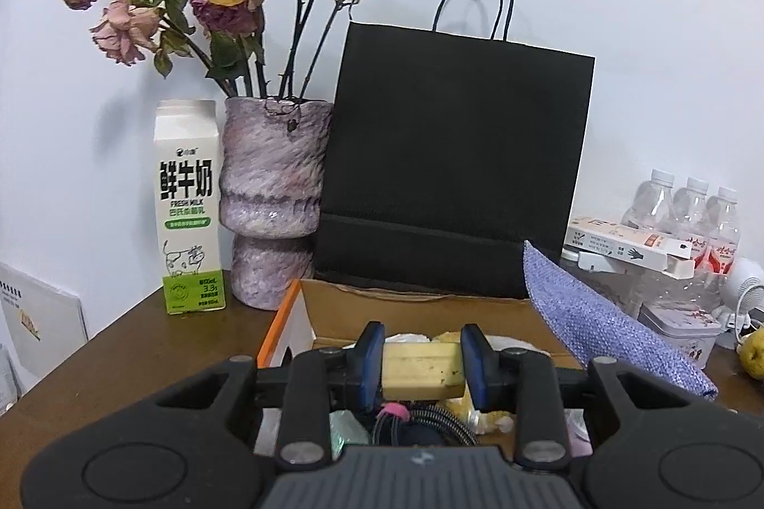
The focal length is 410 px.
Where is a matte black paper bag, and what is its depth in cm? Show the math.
Location: (455, 141)
Endpoints: (327, 150), (574, 181)
Size in pixels = sqrt((574 - 327)**2 + (181 - 150)**2) = 249 px
Actual size ~ 24.9 cm
Depth = focal length * actual size / size in pixels = 410 * 24.9 / 249 = 41.0 cm
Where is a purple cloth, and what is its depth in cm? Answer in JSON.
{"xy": [587, 322], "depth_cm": 18.7}
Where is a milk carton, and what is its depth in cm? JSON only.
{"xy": [188, 143], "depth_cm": 36.3}
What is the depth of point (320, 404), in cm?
7.4
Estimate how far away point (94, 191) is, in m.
0.548
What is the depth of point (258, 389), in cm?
8.9
